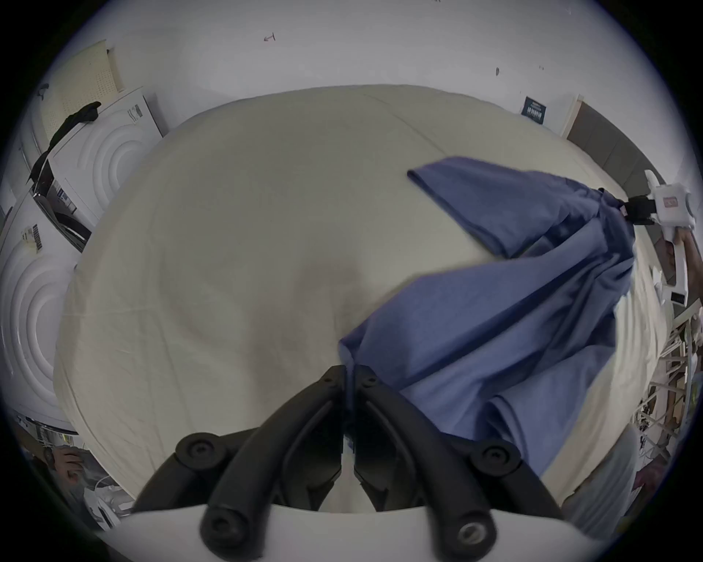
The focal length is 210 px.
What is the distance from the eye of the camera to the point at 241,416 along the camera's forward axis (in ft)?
0.367

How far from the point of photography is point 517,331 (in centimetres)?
13.4

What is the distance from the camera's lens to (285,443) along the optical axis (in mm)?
51

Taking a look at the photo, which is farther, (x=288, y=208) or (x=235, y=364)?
(x=288, y=208)

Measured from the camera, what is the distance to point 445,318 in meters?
0.135

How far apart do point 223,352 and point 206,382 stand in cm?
2.9

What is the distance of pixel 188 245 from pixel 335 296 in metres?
0.177

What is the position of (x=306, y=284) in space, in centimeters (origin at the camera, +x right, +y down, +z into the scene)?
(-3.5, 0.2, 15.5)

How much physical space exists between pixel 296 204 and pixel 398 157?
14.8 centimetres

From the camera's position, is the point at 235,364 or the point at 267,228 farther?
the point at 267,228

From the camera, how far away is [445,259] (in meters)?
0.162

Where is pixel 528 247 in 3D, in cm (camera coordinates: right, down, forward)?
(18.1, -3.5, 16.1)

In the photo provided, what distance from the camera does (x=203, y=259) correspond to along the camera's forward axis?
0.557 feet

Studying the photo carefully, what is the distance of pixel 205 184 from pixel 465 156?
1.263 feet

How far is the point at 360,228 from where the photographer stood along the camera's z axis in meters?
0.178

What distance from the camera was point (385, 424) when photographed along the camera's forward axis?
0.066 m

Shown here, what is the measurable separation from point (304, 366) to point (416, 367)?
2.95 inches

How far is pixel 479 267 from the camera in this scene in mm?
154

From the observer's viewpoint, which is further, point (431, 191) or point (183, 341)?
point (431, 191)

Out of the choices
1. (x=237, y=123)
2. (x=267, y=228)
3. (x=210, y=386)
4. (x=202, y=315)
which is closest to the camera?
(x=210, y=386)

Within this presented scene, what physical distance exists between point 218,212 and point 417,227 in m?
0.216

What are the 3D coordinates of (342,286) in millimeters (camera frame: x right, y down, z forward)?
(-7, 4, 153)

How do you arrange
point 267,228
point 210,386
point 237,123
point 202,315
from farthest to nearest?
point 237,123 > point 267,228 > point 202,315 > point 210,386
